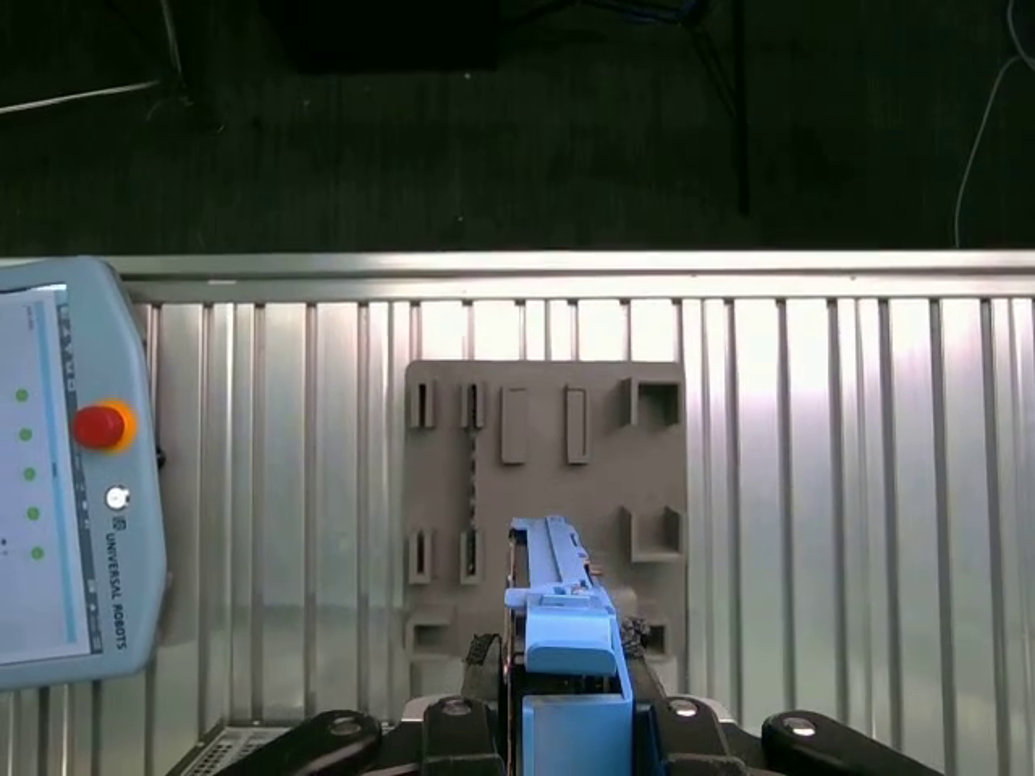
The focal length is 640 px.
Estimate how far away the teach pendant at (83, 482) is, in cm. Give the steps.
Actual size ≈ 29.2 cm
Edges: (83, 257), (83, 679)
Size in pixels = 679 − 257 = 422 px
Distance from the camera = focal length × actual size ÷ size in pixels = 640 × 29.2 ÷ 422 = 44.3 cm
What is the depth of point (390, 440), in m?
0.479
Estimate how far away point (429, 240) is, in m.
1.314
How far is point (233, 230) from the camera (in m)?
1.314
